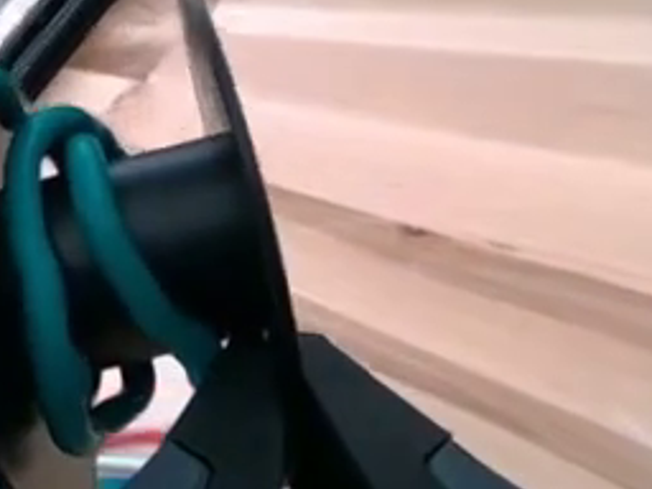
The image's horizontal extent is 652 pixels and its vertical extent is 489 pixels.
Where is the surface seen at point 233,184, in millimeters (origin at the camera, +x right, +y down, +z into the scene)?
(-13, -8, 115)

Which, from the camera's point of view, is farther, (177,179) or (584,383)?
(584,383)

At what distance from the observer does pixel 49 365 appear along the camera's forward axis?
110 millimetres

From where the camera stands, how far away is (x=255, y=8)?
0.492 metres

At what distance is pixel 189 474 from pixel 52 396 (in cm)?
5.2

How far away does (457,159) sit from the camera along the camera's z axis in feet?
1.115

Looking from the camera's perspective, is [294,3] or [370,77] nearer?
[370,77]

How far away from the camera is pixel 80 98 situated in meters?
0.544

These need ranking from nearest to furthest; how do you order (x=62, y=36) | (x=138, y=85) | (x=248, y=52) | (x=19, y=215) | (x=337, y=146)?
(x=19, y=215) → (x=337, y=146) → (x=248, y=52) → (x=138, y=85) → (x=62, y=36)

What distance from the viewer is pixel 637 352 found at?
0.848ft

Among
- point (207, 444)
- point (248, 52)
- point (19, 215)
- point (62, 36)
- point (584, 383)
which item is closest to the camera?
point (207, 444)

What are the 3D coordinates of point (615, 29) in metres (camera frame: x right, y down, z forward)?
(0.110, -0.084, 0.338)

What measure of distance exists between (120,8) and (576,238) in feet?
1.375

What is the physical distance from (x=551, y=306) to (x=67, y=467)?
0.195 meters

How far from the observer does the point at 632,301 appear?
0.269 m

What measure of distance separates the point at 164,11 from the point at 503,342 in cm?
37.2

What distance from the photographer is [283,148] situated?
0.399 metres

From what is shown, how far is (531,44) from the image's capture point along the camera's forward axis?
14.05 inches

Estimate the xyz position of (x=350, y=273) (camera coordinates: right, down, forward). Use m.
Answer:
(0.008, 0.011, 0.333)

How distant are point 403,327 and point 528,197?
0.214ft

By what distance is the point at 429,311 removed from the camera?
0.303 meters

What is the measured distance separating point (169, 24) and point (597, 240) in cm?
34.6

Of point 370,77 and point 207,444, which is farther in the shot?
point 370,77
